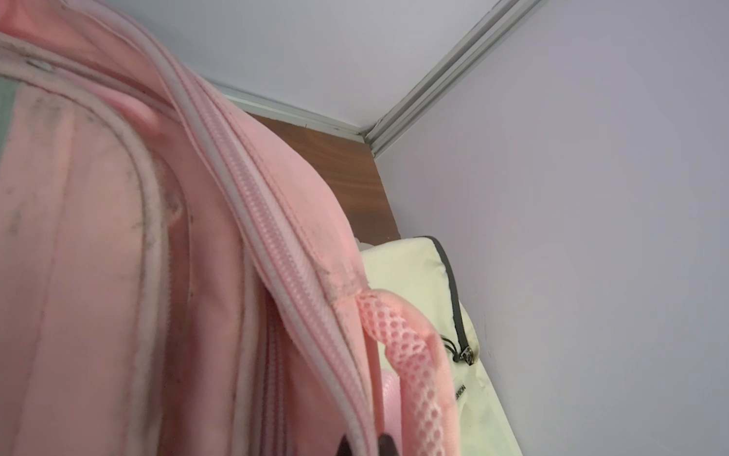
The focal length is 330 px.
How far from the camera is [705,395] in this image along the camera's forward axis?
1.084ft

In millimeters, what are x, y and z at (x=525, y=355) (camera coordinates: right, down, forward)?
(220, 163, 444)

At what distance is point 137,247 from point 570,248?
0.450m

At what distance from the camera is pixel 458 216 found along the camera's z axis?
1.658 feet

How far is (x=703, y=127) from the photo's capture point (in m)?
0.329

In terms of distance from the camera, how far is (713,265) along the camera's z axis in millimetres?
328

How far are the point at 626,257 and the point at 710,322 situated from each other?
0.089 meters

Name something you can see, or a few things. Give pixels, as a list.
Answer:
- zipper [258, 199]

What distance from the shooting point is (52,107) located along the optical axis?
0.115 meters

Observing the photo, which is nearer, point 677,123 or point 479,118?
point 677,123

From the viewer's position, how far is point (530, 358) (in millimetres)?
441

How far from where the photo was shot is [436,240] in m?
0.534

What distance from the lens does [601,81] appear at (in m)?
0.382

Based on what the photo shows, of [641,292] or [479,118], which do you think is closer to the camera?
[641,292]

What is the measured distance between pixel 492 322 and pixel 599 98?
11.73 inches

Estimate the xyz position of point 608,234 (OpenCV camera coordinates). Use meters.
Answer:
(0.285, 0.008, 0.385)

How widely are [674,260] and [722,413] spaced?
145mm

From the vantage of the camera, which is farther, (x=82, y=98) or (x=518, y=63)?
(x=518, y=63)
